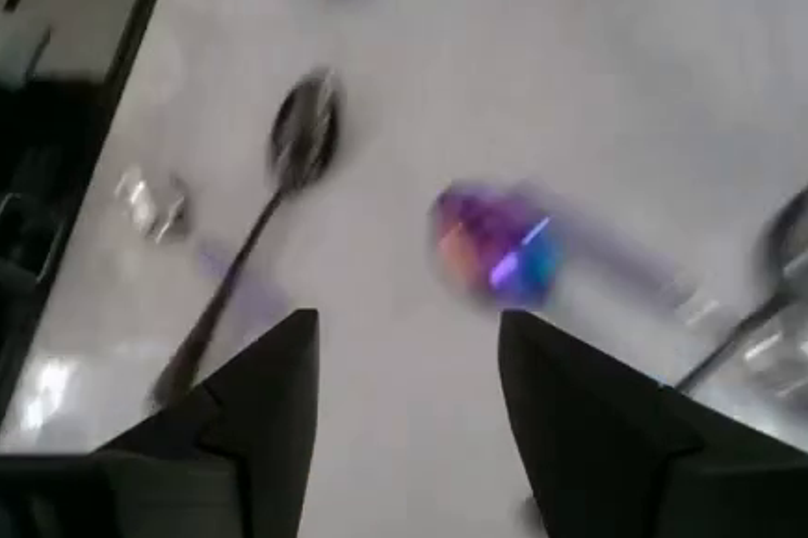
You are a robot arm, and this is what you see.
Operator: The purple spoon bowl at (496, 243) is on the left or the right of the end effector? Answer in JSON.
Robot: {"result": "right"}
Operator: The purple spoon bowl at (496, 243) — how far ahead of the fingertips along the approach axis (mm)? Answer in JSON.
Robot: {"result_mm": 160}
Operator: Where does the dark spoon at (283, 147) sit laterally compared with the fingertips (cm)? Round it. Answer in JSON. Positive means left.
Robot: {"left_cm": 5}
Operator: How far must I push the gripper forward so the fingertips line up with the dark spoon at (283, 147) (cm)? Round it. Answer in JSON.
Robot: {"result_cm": 24}
